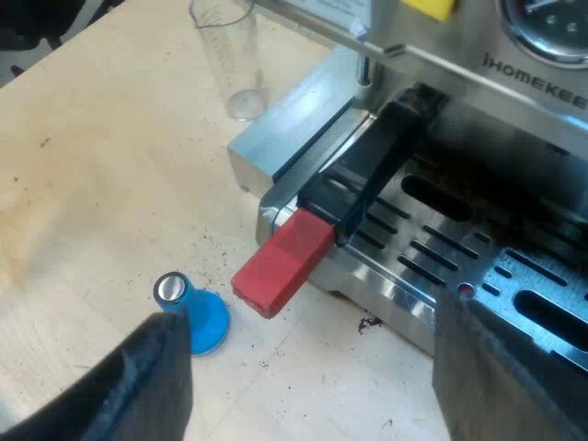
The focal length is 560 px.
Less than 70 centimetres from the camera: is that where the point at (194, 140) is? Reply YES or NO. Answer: YES
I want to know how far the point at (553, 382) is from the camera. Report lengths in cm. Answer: 8.0 centimetres
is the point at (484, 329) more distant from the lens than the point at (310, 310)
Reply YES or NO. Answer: NO
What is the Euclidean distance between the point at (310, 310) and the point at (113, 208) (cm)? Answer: 20.0 centimetres
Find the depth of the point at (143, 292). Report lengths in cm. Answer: 44.8 centimetres
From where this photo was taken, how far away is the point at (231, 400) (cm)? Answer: 39.9 centimetres
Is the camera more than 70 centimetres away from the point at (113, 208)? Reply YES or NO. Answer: NO
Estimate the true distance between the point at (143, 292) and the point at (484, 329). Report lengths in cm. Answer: 38.5 centimetres
